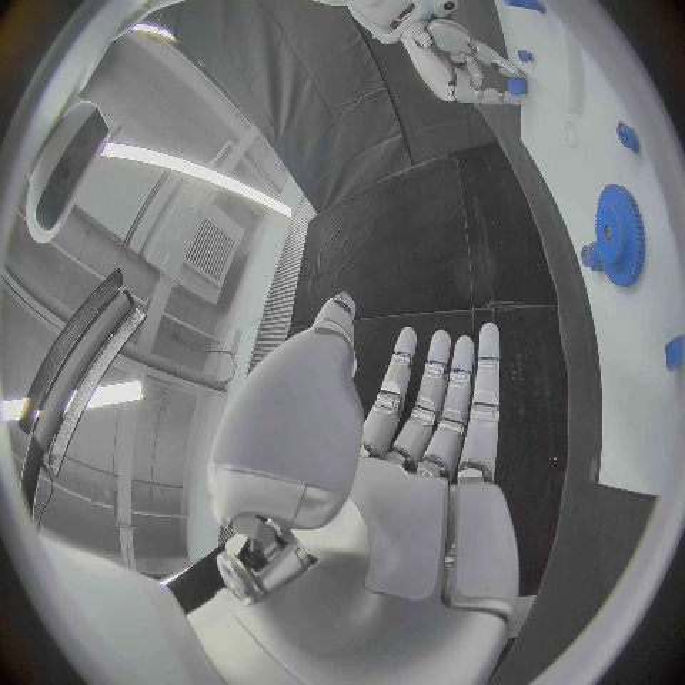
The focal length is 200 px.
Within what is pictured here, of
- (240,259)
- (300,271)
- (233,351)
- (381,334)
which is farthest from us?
(240,259)

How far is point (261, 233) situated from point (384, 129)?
1.89 meters

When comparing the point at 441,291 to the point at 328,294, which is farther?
the point at 328,294

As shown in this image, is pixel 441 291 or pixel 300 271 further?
pixel 300 271

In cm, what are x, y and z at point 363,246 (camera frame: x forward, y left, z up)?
(98.1, -9.3, 41.5)

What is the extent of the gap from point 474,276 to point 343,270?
0.67 m

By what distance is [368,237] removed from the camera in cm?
97.2

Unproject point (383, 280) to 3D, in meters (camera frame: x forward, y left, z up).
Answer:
(0.843, -0.168, 0.227)

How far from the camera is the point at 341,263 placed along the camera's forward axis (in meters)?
1.06

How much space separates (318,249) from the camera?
1.26m

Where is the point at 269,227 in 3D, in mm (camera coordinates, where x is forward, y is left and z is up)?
(2105, 937, 1134)

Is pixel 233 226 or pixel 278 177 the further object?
pixel 278 177

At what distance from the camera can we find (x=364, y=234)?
1.00m

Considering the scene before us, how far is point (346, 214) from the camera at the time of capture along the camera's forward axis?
1166 mm

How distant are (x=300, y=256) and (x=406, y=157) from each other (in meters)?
0.94

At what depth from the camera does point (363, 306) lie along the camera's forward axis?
34.59 inches

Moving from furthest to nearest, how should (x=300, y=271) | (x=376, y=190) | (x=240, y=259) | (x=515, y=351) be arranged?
(x=240, y=259), (x=300, y=271), (x=376, y=190), (x=515, y=351)

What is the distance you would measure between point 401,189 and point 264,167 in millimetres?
2183

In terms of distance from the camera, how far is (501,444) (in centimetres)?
40.6

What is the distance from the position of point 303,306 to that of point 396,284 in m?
0.63

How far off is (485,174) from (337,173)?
0.90m

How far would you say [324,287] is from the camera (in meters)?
1.10

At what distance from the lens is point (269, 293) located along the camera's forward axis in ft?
5.25
